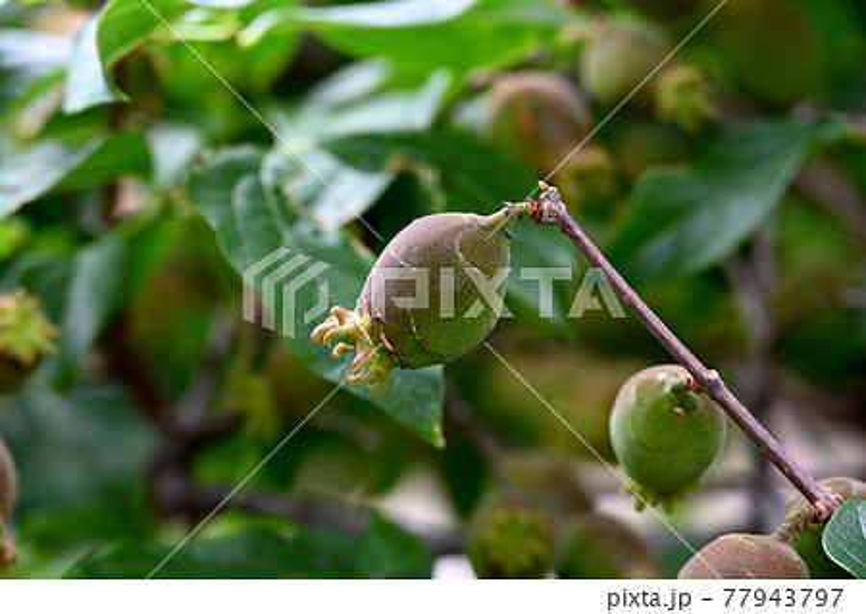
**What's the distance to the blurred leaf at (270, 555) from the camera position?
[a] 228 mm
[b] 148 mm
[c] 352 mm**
c

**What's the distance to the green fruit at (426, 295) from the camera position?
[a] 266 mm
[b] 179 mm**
a

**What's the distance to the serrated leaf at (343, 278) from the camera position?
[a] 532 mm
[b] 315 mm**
b

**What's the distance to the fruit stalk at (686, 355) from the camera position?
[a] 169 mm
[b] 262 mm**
b

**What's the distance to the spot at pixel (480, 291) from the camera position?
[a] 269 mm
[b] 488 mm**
a

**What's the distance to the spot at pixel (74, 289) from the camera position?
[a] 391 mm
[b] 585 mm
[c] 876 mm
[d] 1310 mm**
a

